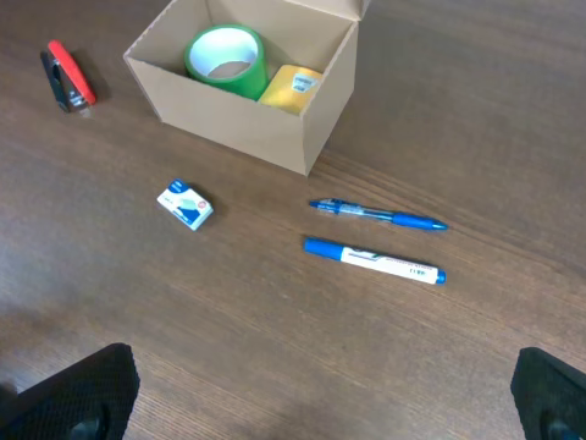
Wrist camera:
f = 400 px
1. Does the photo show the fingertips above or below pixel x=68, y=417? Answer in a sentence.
The fingertips appear above pixel x=68, y=417 in the photo.
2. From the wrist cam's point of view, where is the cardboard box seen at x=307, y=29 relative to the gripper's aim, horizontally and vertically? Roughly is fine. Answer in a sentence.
2 cm to the left and 8 cm up should do it.
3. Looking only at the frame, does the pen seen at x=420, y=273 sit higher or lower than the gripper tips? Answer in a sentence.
In the frame, the pen seen at x=420, y=273 appears higher than the gripper tips.
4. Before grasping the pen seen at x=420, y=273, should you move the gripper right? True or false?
True.
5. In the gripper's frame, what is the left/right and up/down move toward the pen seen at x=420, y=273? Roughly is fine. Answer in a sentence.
To line the gripper up with the pen seen at x=420, y=273 in its own frame, it should move 9 cm to the right and 13 cm down.
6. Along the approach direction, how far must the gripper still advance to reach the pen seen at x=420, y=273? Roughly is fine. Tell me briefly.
Roughly 25 cm ahead of the tips.
